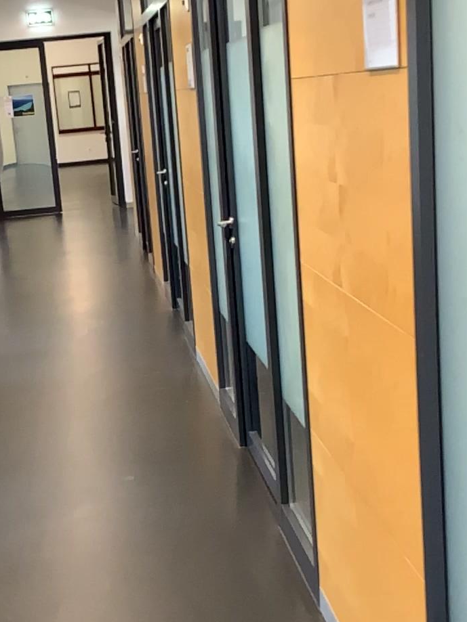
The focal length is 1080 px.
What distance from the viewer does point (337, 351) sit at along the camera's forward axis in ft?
8.87

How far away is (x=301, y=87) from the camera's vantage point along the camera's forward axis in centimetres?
275

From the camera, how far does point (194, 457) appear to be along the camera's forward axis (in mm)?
4707

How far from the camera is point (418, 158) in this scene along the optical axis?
6.52 feet

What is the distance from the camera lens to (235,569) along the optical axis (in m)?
3.60

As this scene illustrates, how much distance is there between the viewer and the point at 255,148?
4.20 m

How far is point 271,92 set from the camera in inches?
160

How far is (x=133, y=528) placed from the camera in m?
3.96

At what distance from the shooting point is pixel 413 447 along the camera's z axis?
2179 millimetres
